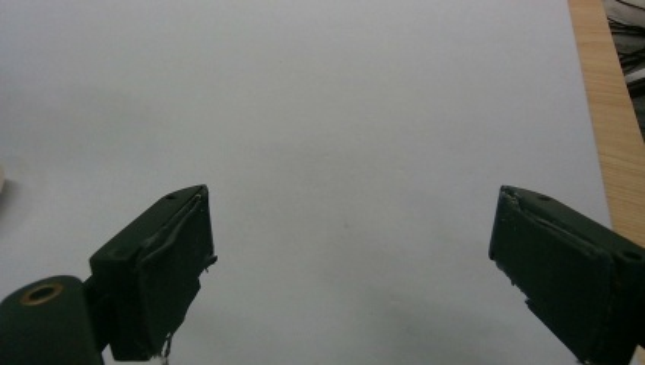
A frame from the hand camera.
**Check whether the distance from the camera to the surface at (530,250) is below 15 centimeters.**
yes

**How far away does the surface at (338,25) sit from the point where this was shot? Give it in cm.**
26.8 centimeters

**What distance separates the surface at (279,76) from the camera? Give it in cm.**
22.8 centimeters

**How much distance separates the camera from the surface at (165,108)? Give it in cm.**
21.3 centimeters

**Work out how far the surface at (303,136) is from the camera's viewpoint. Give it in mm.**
193 millimeters

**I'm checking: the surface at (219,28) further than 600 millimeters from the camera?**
no

